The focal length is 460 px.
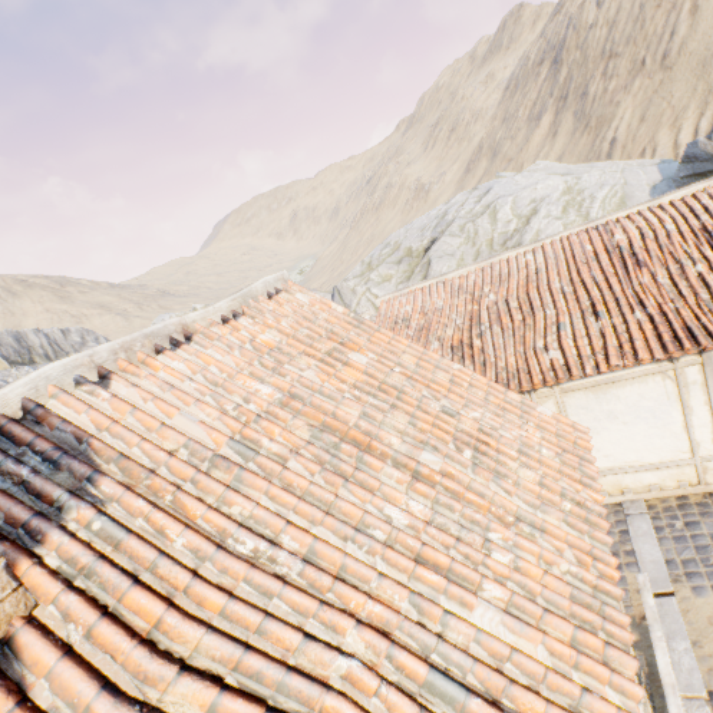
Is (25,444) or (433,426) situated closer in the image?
(25,444)

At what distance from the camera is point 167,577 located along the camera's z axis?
7.77 feet

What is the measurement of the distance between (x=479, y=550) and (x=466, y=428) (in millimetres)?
1417

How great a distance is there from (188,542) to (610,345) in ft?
21.1

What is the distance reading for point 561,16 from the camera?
5785 cm

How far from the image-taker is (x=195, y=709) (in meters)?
1.95

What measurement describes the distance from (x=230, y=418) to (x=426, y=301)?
7590mm

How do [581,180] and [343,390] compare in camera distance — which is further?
[581,180]

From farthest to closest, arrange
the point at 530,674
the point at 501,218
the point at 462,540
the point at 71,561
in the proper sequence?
the point at 501,218
the point at 462,540
the point at 530,674
the point at 71,561

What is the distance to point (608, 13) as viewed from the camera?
148 ft

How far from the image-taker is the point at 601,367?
6547mm

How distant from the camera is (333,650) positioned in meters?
2.28

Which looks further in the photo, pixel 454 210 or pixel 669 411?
pixel 454 210

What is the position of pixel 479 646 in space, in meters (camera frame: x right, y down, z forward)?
(0.73, 1.72, 2.63)

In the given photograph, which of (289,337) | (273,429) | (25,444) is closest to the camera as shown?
(25,444)

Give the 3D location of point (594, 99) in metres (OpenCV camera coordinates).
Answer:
(21.88, -23.41, 42.05)

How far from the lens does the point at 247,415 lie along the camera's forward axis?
3.61 metres

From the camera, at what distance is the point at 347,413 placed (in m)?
4.05

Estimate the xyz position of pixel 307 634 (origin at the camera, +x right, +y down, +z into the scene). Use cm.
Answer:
(-25, 143, 232)

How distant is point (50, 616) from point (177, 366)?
6.91 feet

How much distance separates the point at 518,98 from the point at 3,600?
238 feet

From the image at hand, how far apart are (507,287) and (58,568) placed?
872 cm

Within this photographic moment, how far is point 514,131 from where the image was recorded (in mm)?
56516
